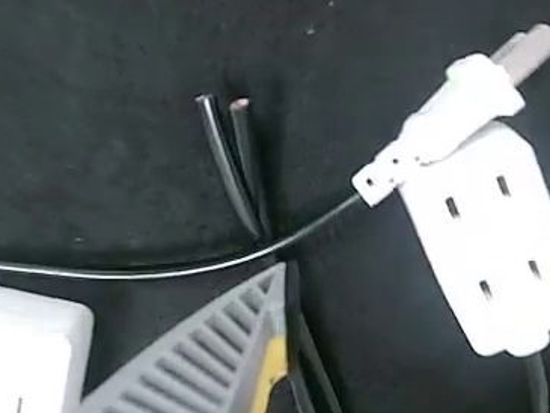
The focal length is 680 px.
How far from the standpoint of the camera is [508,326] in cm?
15.6

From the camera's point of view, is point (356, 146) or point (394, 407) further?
point (394, 407)

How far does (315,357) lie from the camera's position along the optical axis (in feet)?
0.574

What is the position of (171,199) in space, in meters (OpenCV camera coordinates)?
(-0.025, -0.002, 0.165)

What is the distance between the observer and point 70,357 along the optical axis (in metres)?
0.157

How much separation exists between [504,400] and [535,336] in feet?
0.109

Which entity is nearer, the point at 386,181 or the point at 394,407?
the point at 386,181

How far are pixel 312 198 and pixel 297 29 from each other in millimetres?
40

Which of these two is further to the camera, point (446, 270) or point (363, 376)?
point (363, 376)

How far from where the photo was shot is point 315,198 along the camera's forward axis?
0.540ft

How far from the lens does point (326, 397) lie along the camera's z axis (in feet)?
0.585

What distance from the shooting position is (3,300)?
0.165m

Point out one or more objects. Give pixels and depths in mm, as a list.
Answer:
- white outlet [488, 234]: 146 mm

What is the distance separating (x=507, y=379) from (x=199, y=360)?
4.33 inches

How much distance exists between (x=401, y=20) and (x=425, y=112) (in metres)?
0.024

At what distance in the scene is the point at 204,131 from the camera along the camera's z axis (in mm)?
160

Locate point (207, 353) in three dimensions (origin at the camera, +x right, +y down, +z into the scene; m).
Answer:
(-0.010, 0.021, 0.102)

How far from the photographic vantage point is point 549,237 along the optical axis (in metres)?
0.147
